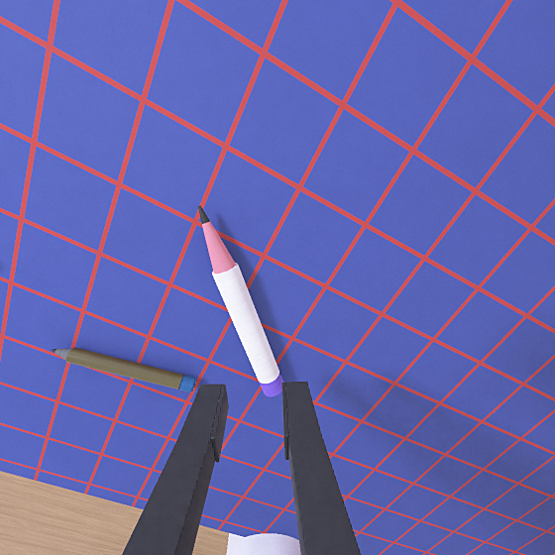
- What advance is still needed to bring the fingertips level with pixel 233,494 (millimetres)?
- around 52 mm
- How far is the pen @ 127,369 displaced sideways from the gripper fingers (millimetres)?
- left by 90 mm
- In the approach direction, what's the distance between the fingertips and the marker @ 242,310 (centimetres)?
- around 4.7 cm
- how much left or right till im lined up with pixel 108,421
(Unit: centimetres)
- left by 12.2 cm
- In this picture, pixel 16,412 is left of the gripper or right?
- left
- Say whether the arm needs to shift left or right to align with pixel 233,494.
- left
